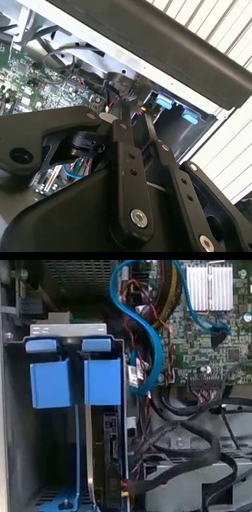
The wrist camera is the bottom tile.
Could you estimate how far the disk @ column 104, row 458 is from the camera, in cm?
21.5 cm
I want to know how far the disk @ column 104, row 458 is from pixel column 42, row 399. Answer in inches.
2.0 in
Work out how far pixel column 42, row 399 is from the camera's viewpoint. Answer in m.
0.210 m
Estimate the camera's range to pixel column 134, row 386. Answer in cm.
28.3 cm
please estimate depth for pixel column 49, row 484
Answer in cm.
30.4 cm
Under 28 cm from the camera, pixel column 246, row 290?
No
